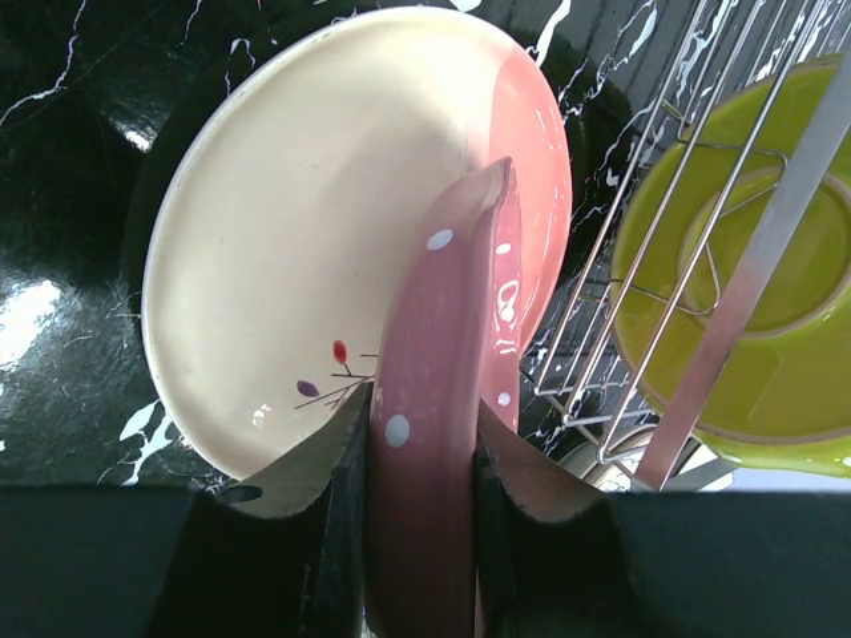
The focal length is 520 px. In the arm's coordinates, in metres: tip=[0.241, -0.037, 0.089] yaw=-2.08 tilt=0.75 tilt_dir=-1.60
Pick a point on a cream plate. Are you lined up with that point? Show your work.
Cream plate: pixel (281, 254)
Spot straight below the gripper: (300, 296)
Gap right in the image ≈ -0.005 m
Gap up in the image ≈ 0.019 m
Image right, in the arm's axes = (cos(yaw), sin(yaw)) = (cos(-2.08), sin(-2.08)) = (-0.487, -0.873)
Image up, in the arm's axes = (-sin(yaw), cos(yaw)) = (0.873, -0.487)
Move = gap right × image right + gap up × image up = -0.005 × (-0.487, -0.873) + 0.019 × (0.873, -0.487) = (0.019, -0.005) m
Goal = tip + move = (0.241, -0.037) + (0.019, -0.005) = (0.260, -0.042) m
Distance to move = √(0.019² + (-0.005)²) = 0.01965 m
Lined up (within 0.02 m)? 0.01965 < 0.02, so yes
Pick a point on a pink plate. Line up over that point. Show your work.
Pink plate: pixel (446, 334)
Spot straight below the gripper: (300, 296)
Gap right in the image ≈ -0.010 m (measured in the arm's xy plane; from this camera angle, the point appears right of the landing spot)
Gap up in the image ≈ 0.034 m (measured in the arm's xy plane; from this camera angle, the point appears below the landing spot)
Image right, in the arm's axes = (cos(yaw), sin(yaw)) = (cos(-2.08), sin(-2.08)) = (-0.487, -0.873)
Image up, in the arm's axes = (-sin(yaw), cos(yaw)) = (0.873, -0.487)
Move = gap right × image right + gap up × image up = -0.010 × (-0.487, -0.873) + 0.034 × (0.873, -0.487) = (0.035, -0.008) m
Goal = tip + move = (0.241, -0.037) + (0.035, -0.008) = (0.276, -0.045) m
Distance to move = √(0.035² + (-0.008)²) = 0.036 m
Lined up to begin with (within 0.02 m)? 0.036 ≥ 0.02, so no
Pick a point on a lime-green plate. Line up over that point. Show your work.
Lime-green plate: pixel (785, 320)
Spot straight below the gripper: (300, 296)
Gap right in the image ≈ 0.163 m
Gap up in the image ≈ -0.015 m
Image right, in the arm's axes = (cos(yaw), sin(yaw)) = (cos(-2.08), sin(-2.08)) = (-0.487, -0.873)
Image up, in the arm's axes = (-sin(yaw), cos(yaw)) = (0.873, -0.487)
Move = gap right × image right + gap up × image up = 0.163 × (-0.487, -0.873) + (-0.015) × (0.873, -0.487) = (-0.092, -0.135) m
Goal = tip + move = (0.241, -0.037) + (-0.092, -0.135) = (0.149, -0.172) m
Distance to move = √((-0.092)² + (-0.135)²) = 0.163 m
Lined up to begin with (within 0.02 m)? 0.163 ≥ 0.02, so no
